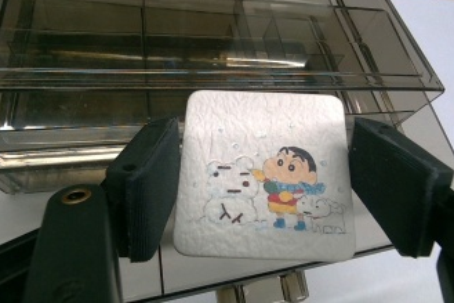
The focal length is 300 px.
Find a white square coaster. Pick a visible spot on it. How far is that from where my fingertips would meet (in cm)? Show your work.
Where the fingertips would meet: at (271, 157), depth ≈ 11.4 cm
White square coaster: at (264, 208), depth ≈ 8.9 cm
Forward = object depth − fingertip depth = 8.9 − 11.4 = -2.5 cm
Right of the fingertips ≈ -0.4 cm
Down from the fingertips ≈ 1.4 cm
Straight-line distance = √(forward² + right² + down²) = √((-2.5)² + (-0.4)² + 1.4²) = 2.9 cm
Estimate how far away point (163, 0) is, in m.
0.207
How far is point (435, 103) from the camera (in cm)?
31.2
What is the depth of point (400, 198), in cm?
7.7
